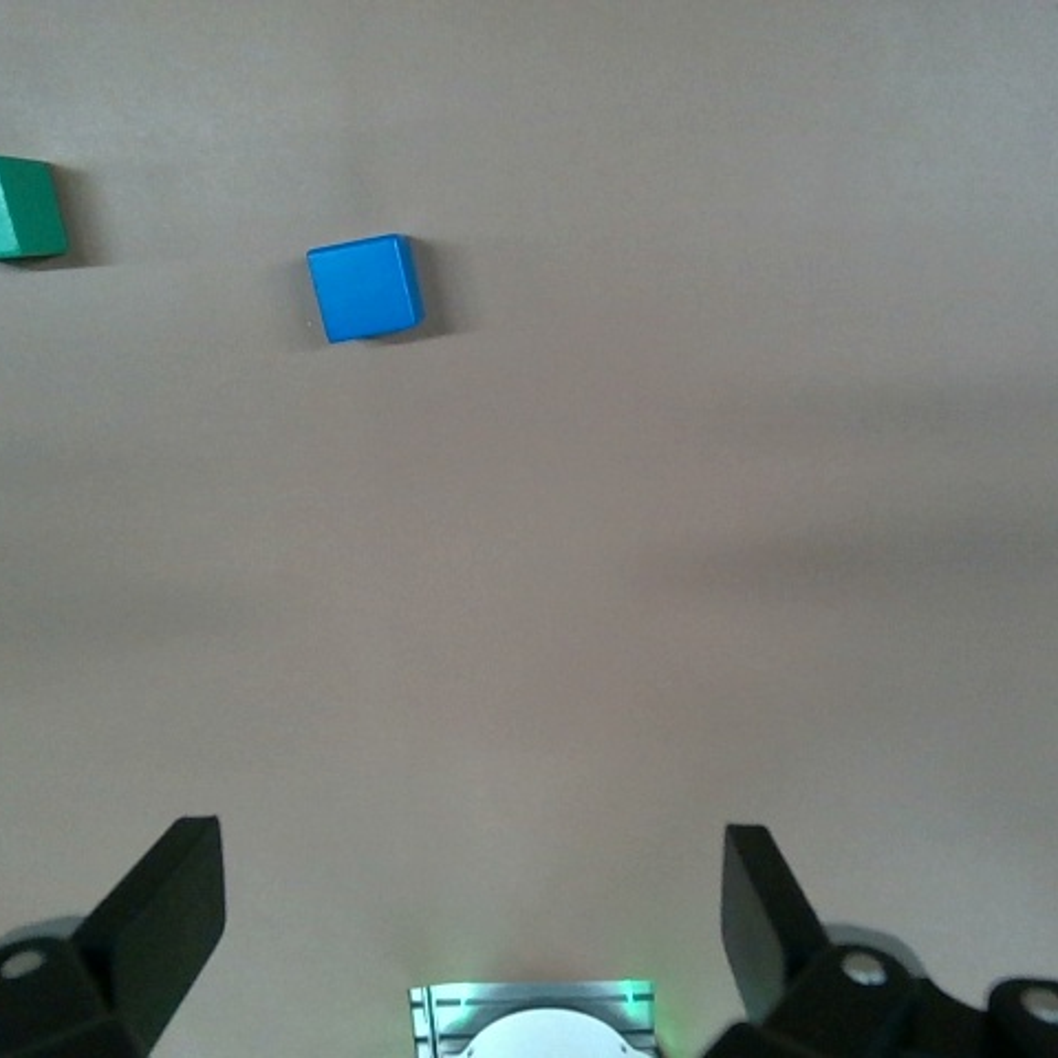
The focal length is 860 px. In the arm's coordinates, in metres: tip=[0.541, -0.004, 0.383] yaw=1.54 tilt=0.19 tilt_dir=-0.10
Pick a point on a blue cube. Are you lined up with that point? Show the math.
Blue cube: pixel (364, 281)
Going straight down, the gripper lands at: (522, 440)
Offset right in the picture ≈ -0.082 m
Offset up in the picture ≈ 0.097 m
Picture right, in the arm's axes = (cos(yaw), sin(yaw)) = (cos(1.54), sin(1.54)) = (0.031, 1.000)
Picture up, in the arm's axes = (-sin(yaw), cos(yaw)) = (-1.000, 0.031)
Move = offset right · picture right + offset up · picture up = -0.082 · (0.031, 1.000) + 0.097 · (-1.000, 0.031) = (-0.100, -0.079) m
Goal = tip + move = (0.541, -0.004) + (-0.100, -0.079) = (0.441, -0.083) m
Length of the move = √((-0.100)² + (-0.079)²) = 0.127 m
Lined up (within 0.02 m)? 0.127 ≥ 0.02, so no
